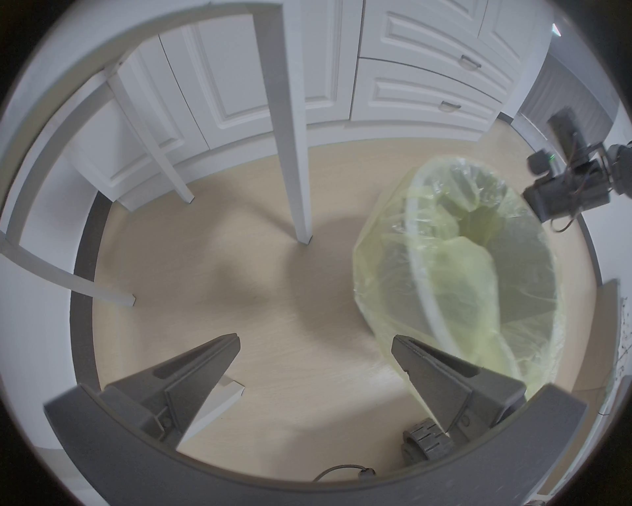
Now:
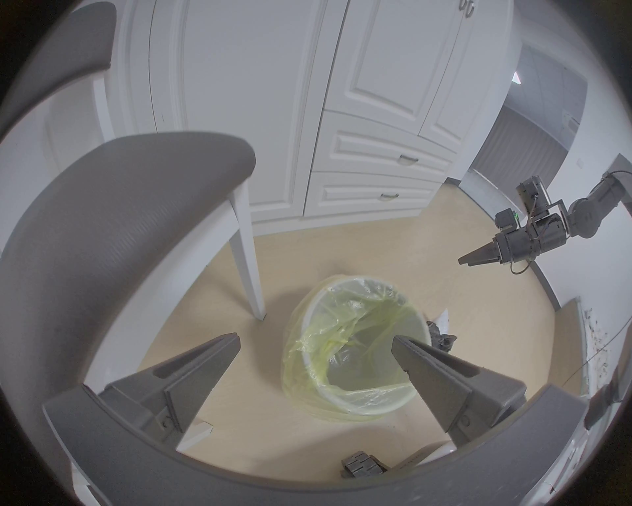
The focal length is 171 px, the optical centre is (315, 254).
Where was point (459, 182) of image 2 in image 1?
[511, 120]
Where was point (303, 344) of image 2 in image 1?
[420, 239]
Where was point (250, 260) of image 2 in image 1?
[296, 98]
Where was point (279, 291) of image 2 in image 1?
[326, 208]
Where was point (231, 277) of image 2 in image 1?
[263, 196]
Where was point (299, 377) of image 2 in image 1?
[405, 315]
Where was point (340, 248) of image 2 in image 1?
[398, 162]
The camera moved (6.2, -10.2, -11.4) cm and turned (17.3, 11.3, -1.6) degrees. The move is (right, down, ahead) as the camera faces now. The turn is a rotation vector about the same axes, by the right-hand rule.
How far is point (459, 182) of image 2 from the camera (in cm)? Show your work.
Match in image 1: (511, 120)
Lens distortion: too large to triangulate
Depth by eye ≈ 186.6 cm
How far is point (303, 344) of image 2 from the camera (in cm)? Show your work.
Match in image 1: (420, 239)
Lens distortion: too large to triangulate
Depth by eye ≈ 21.9 cm
